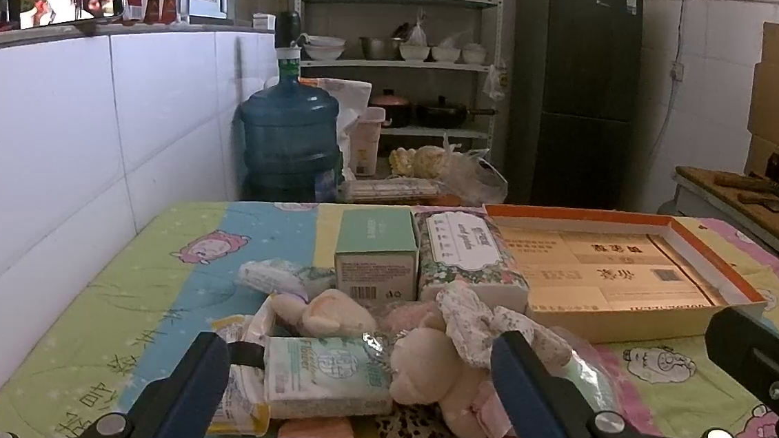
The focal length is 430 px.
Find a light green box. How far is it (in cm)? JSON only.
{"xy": [375, 248], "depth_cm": 32.9}
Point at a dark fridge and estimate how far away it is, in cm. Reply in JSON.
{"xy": [578, 24], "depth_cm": 163.9}
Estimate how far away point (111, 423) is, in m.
0.068
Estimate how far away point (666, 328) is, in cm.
29.7
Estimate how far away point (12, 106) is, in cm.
26.8
